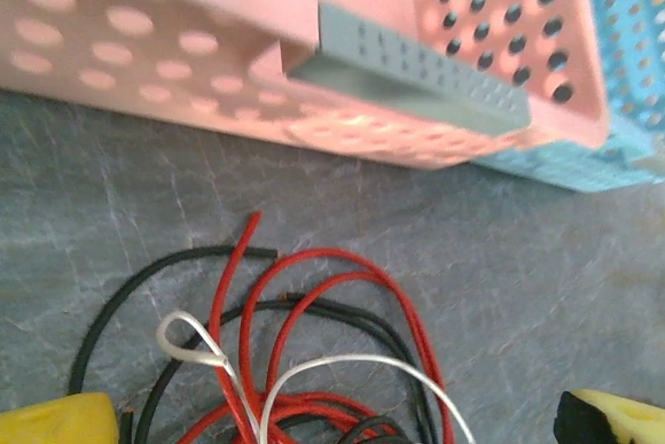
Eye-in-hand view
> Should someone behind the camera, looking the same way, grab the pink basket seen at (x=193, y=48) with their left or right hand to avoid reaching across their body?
left
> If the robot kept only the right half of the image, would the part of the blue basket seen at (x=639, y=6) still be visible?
yes
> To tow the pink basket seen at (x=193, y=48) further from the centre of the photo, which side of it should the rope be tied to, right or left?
left
